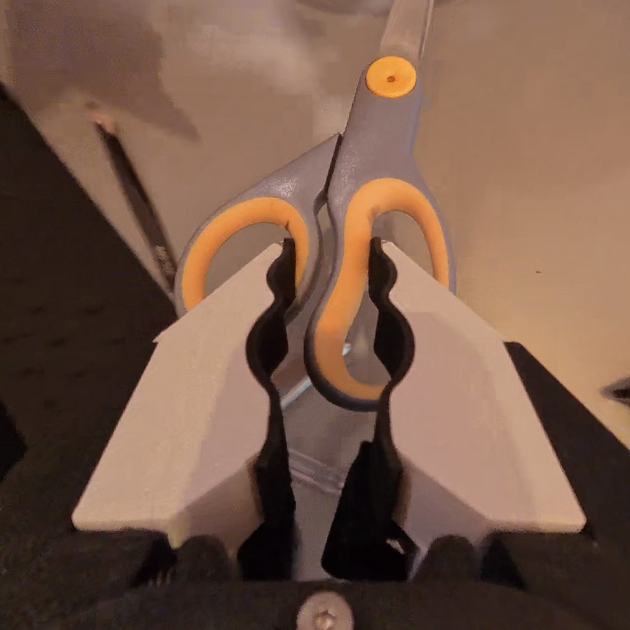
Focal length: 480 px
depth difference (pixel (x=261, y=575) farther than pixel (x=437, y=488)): 0.15 metres
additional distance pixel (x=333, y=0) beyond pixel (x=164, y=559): 0.20 metres
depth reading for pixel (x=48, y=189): 0.27 metres
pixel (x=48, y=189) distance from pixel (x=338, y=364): 0.22 metres
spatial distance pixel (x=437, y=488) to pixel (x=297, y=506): 0.17 metres
